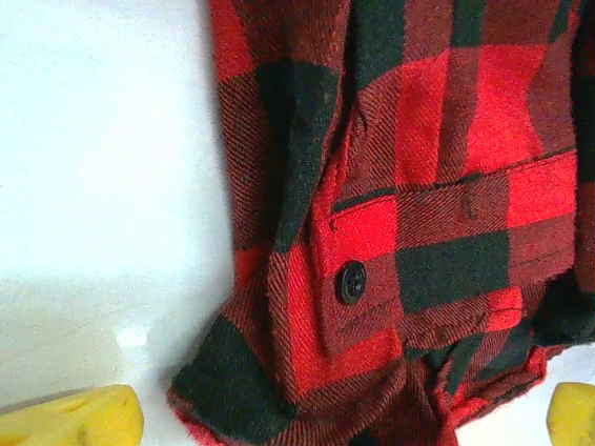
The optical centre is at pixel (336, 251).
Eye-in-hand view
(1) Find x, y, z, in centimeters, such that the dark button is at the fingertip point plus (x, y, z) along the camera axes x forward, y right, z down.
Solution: (1.5, 0.2, -2.8)
